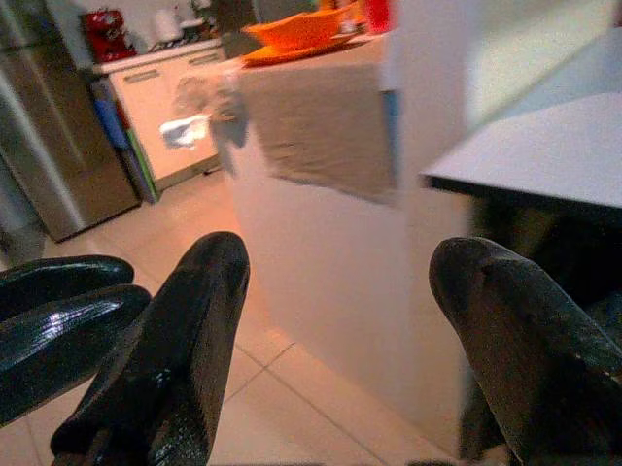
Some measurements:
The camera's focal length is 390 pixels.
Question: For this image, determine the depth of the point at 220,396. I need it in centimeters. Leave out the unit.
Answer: 7.4

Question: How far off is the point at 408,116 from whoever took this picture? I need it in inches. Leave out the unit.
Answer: 17.9

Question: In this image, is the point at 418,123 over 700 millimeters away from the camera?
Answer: no

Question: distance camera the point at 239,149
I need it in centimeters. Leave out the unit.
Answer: 79.6

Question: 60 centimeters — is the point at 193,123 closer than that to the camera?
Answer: no

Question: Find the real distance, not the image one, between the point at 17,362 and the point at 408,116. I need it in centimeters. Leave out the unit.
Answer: 43.2

